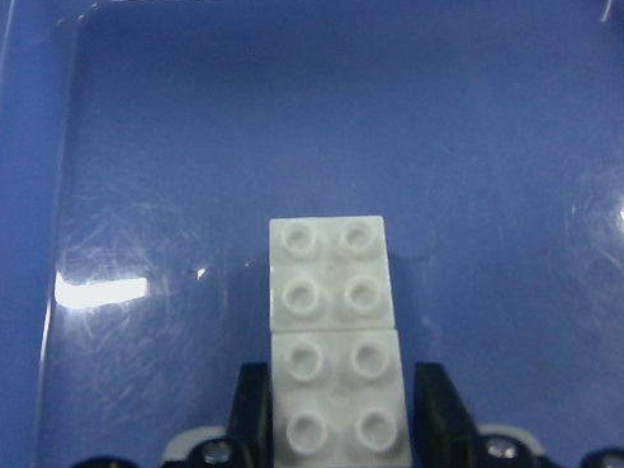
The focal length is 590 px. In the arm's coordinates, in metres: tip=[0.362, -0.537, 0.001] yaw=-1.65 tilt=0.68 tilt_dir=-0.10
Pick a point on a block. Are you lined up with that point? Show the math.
Block: at (330, 284)
Spot straight below the gripper: (341, 398)
Gap right in the picture ≈ -0.003 m
Gap up in the picture ≈ 0.025 m
Picture right, in the arm's axes = (cos(yaw), sin(yaw)) = (cos(-1.65), sin(-1.65)) = (-0.079, -0.997)
Picture up, in the arm's axes = (-sin(yaw), cos(yaw)) = (0.997, -0.079)
Move = gap right × picture right + gap up × picture up = -0.003 × (-0.079, -0.997) + 0.025 × (0.997, -0.079) = (0.025, 0.001) m
Target = tip + move = (0.362, -0.537) + (0.025, 0.001) = (0.387, -0.536) m
Distance to move = √(0.025² + 0.001²) = 0.025 m
Lined up (within 0.02 m)? 0.025 ≥ 0.02, so no
